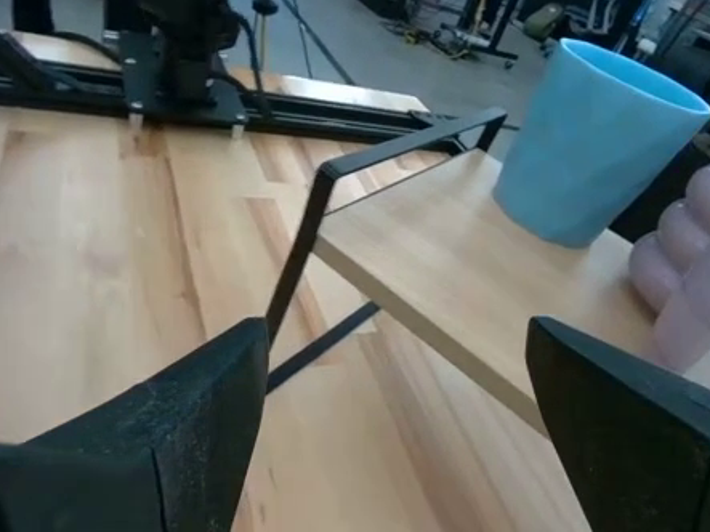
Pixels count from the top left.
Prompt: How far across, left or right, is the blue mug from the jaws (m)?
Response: right by 0.12

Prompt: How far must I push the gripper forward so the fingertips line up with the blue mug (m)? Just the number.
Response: 0.17

